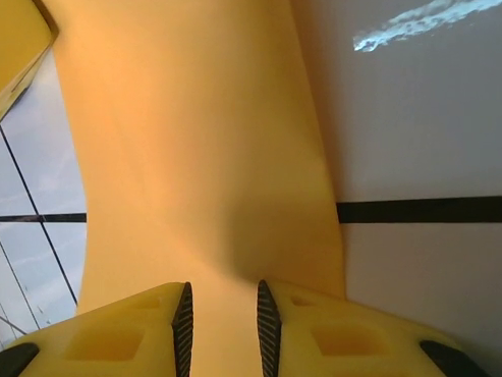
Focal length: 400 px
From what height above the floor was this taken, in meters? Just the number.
0.059
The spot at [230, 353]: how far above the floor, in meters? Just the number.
0.000
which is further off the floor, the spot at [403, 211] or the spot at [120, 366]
spot at [120, 366]
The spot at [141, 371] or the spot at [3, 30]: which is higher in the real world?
spot at [141, 371]
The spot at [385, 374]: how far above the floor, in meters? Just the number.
0.017
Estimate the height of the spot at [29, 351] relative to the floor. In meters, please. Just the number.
0.048
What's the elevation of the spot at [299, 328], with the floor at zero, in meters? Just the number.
0.016
